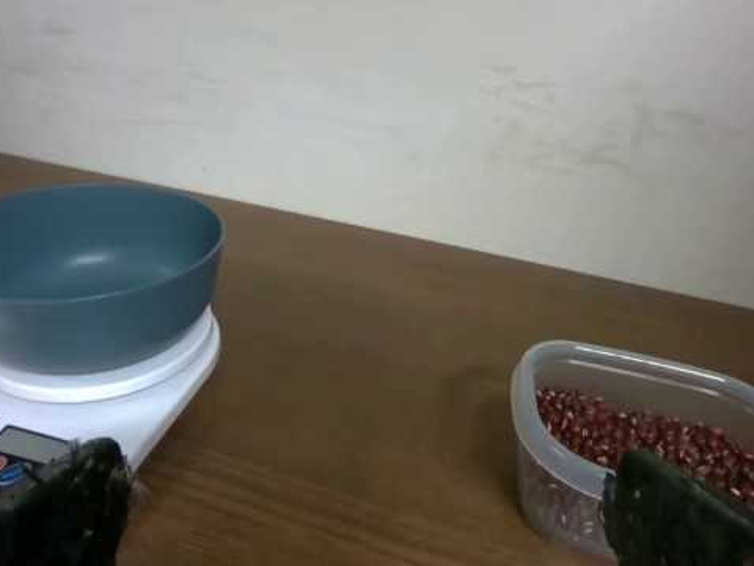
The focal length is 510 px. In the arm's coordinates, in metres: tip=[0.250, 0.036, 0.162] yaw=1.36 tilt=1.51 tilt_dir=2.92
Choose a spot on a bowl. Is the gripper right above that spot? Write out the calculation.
Bowl: at (66, 269)
Going straight down, the gripper lands: below the picture
Offset right in the picture ≈ -0.217 m
Offset up in the picture ≈ 0.268 m
Picture right, in the arm's axes = (cos(yaw), sin(yaw)) = (cos(1.36), sin(1.36)) = (0.209, 0.978)
Picture up, in the arm's axes = (-sin(yaw), cos(yaw)) = (-0.978, 0.209)
Move = offset right · picture right + offset up · picture up = -0.217 · (0.209, 0.978) + 0.268 · (-0.978, 0.209) = (-0.307, -0.156) m
Goal = tip + move = (0.250, 0.036) + (-0.307, -0.156) = (-0.057, -0.120) m
Length of the move = √((-0.307)² + (-0.156)²) = 0.344 m
Lined up (within 0.02 m)? 0.344 ≥ 0.02, so no
